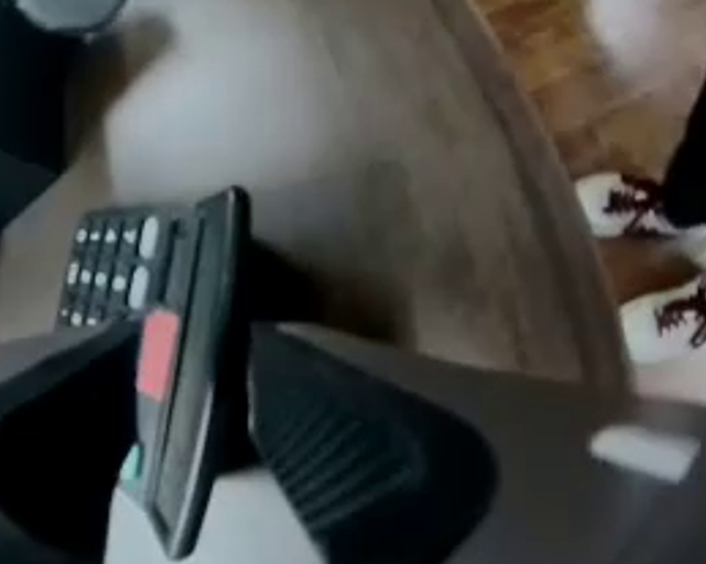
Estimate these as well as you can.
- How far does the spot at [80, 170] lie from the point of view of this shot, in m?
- 0.236 m
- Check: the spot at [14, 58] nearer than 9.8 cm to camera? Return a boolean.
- false
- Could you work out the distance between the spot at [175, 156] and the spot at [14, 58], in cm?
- 20.3 cm
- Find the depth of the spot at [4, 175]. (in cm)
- 21.7 cm
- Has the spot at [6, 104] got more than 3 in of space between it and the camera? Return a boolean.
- true
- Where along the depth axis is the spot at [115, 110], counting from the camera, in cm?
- 23.1 cm
